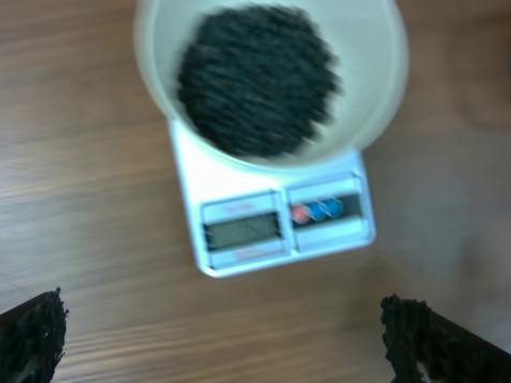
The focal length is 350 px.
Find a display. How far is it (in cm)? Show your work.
Pixel: (249, 230)
Edges: (207, 239), (277, 225)
Apparent size = √((277 - 207)² + (239 - 225)²) = 71 px
Actual size ≈ 5.9 cm
Distance from the camera = focal length × actual size / apparent size = 350 × 5.9 / 71 = 29.1 cm
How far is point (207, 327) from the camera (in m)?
0.29
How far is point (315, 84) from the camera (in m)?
0.27
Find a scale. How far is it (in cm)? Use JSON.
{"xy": [280, 212], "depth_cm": 28.9}
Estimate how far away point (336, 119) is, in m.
0.27
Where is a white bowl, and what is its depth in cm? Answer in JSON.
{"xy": [361, 26], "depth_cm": 25.3}
